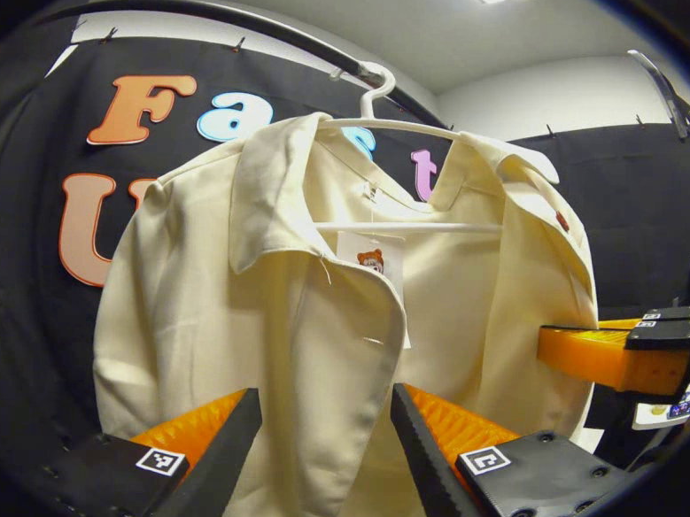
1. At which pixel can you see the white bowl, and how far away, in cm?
There isn't a white bowl in this view.
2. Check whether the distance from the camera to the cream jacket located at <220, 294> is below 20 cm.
Yes
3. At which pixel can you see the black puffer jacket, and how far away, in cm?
This photo doesn't show any black puffer jacket.
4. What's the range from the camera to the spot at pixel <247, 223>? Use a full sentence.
The range from the camera to the spot at pixel <247, 223> is 15.8 cm.
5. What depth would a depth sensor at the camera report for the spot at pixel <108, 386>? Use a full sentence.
From the viewpoint of this photo, the spot at pixel <108, 386> is 14.1 cm away.
